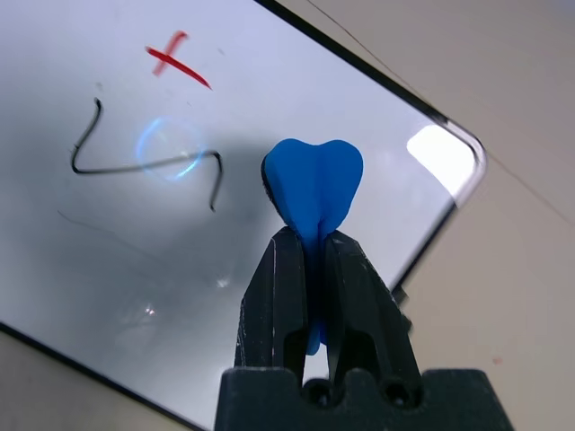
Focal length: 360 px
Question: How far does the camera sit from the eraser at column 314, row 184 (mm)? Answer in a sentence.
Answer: Looking through the camera, the eraser at column 314, row 184 is about 116 millimeters away.

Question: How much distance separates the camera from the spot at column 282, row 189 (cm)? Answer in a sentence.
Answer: The camera is separated from the spot at column 282, row 189 by 11.6 centimeters.

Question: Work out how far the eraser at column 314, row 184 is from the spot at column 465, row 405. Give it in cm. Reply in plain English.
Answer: Straight-line distance, the eraser at column 314, row 184 to the spot at column 465, row 405: 7.4 centimeters.

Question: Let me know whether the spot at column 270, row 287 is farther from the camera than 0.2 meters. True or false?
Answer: false

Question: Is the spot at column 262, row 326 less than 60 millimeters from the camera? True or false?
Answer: false

